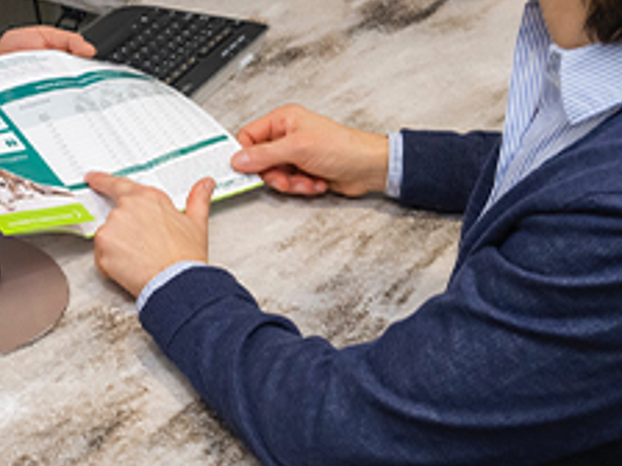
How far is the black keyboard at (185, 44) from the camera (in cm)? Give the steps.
Edges: (81, 33), (235, 57)
True size: about 17.5 cm
Size in pixels = sqrt((235 - 81)^2 + (57 - 33)^2) = 156 px
Focal length: about 1490 px
Distance from the camera = focal length * true size / size in pixels = 1490 * 17.5 / 156 = 167.1 cm
